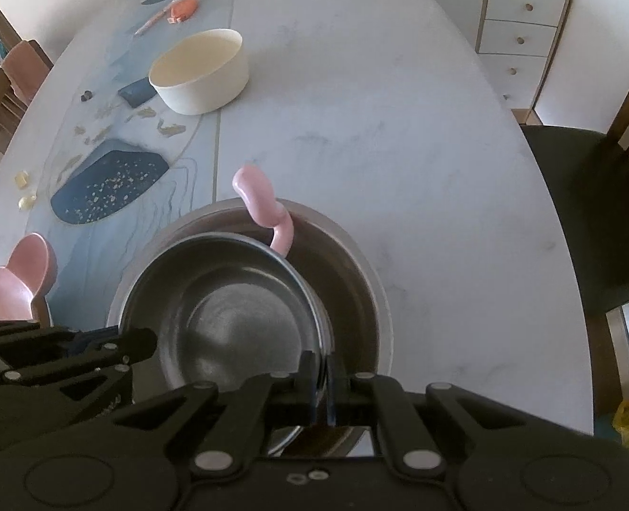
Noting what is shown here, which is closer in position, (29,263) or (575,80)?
(29,263)

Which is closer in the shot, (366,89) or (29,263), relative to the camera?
(29,263)

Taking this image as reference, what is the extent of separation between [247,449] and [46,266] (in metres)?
0.29

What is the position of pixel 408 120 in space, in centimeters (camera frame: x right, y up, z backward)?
(9.0, 13.1, -31.3)

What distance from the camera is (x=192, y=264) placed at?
18.5cm

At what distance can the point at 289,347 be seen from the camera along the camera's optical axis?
7.04 inches

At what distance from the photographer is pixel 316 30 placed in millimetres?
405

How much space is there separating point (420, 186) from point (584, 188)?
59.1 centimetres

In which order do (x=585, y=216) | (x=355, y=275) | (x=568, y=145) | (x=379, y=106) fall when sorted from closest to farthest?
(x=355, y=275)
(x=379, y=106)
(x=585, y=216)
(x=568, y=145)

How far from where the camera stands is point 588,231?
0.55m

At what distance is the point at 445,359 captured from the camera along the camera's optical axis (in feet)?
0.73

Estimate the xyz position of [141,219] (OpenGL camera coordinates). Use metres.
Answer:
(-0.170, 0.037, -0.317)

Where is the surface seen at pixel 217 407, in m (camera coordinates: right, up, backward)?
(-0.026, -0.039, -0.083)

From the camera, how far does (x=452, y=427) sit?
2.65 inches

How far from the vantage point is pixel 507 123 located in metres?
0.30

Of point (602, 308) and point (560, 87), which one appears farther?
point (560, 87)

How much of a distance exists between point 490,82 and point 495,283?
9.33 inches

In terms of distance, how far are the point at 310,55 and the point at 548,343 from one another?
1.283 ft

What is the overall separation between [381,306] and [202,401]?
11.4cm

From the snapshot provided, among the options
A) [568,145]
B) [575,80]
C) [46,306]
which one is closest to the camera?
[46,306]

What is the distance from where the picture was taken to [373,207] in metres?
0.28

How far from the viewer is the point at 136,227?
315 mm

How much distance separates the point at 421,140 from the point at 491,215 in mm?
95
